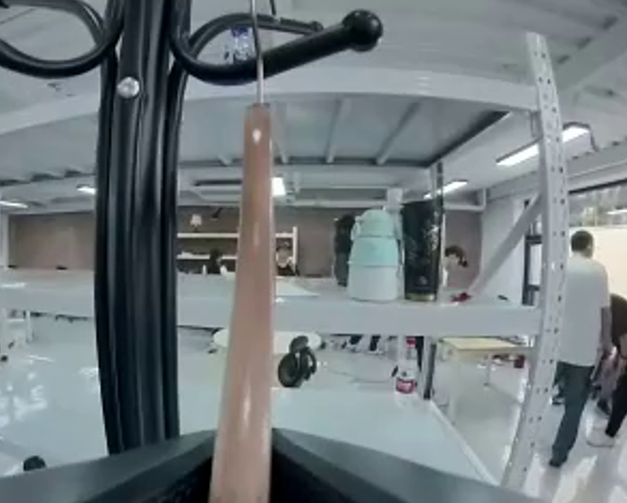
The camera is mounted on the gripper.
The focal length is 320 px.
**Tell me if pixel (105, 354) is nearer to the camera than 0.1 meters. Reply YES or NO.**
NO

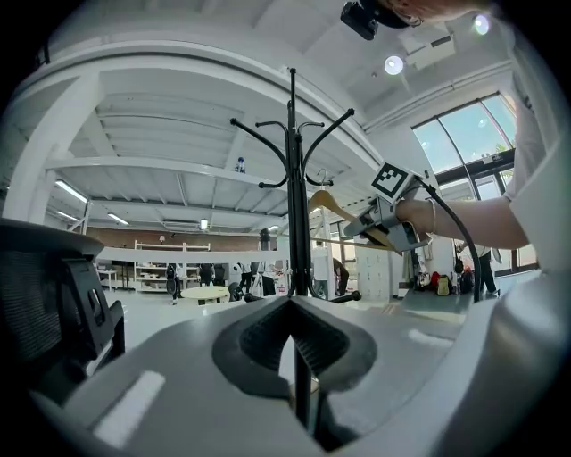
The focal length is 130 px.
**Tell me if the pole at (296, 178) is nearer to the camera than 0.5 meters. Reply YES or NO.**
YES

